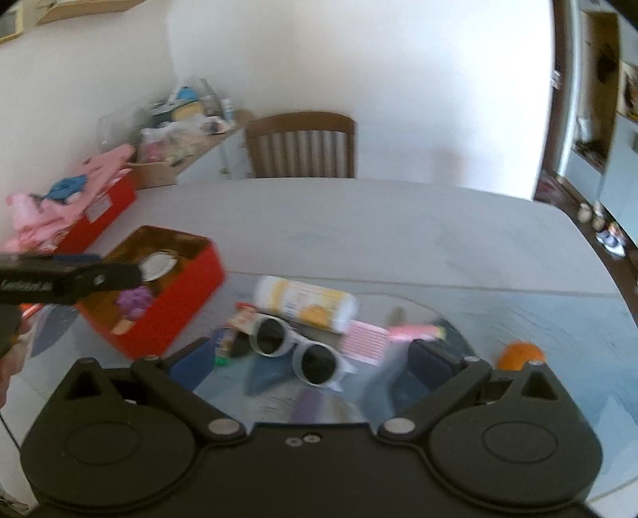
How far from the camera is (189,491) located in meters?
0.04

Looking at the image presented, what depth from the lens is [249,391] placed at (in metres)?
0.28

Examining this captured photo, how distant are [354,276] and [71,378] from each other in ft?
1.14

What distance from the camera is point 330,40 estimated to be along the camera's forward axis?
33.91 inches

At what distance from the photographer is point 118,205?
62.6 centimetres

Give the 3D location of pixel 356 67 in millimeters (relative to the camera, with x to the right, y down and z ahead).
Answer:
(168, -772, 922)

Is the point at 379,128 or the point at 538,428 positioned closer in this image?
the point at 538,428

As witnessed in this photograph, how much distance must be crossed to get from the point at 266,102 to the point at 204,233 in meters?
0.86

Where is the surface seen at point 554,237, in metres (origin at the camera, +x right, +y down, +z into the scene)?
(0.435, -0.062, 0.400)

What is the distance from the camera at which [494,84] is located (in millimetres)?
814

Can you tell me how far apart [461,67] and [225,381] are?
1.22m

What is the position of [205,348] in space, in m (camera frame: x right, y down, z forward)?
(-0.044, 0.031, 0.114)

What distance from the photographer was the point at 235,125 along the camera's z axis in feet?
3.38

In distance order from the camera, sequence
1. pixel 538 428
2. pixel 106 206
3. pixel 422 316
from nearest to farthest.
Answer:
pixel 538 428, pixel 422 316, pixel 106 206

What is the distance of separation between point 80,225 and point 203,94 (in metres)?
0.86

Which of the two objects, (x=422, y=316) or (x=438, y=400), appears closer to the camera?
(x=438, y=400)

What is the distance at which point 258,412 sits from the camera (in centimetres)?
26.0

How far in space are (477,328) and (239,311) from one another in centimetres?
28.8

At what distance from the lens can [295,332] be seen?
0.30 m

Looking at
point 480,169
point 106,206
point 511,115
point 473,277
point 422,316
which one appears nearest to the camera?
point 422,316

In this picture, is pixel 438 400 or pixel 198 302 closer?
pixel 438 400

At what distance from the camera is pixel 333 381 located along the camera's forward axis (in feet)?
0.88

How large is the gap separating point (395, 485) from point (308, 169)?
1249 mm
